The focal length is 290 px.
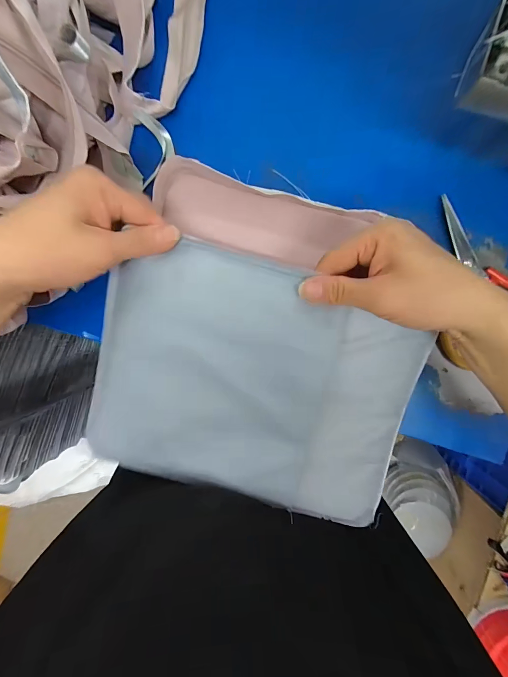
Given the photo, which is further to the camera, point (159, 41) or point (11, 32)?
point (159, 41)

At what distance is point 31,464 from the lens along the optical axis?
52.7 cm

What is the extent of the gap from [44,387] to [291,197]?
0.52m

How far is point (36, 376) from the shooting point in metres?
0.49

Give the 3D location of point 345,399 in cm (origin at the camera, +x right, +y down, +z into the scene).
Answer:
(8.6, 5.7, 27.3)

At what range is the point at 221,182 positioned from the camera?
31.3cm

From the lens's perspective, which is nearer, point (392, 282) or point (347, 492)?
point (392, 282)

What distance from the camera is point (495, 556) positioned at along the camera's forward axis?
2.224 ft

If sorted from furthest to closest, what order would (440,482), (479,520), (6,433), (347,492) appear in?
(440,482)
(479,520)
(6,433)
(347,492)

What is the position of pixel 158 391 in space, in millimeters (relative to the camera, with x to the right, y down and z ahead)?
(-90, 49, 272)

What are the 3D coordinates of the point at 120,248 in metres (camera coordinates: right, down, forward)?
(-0.099, -0.067, 0.215)

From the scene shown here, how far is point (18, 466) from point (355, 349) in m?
0.58

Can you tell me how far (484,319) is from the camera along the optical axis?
0.20m

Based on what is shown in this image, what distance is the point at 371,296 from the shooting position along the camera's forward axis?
21.9 centimetres

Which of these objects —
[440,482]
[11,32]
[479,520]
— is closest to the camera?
[11,32]

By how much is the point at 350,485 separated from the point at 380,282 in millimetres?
195

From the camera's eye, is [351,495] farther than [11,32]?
Yes

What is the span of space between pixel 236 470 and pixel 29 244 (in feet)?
0.80

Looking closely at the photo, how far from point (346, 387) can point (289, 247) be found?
16.9 cm

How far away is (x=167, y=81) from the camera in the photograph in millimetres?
331

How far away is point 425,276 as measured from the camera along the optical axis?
198mm

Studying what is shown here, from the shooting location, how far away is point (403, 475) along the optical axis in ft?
3.02
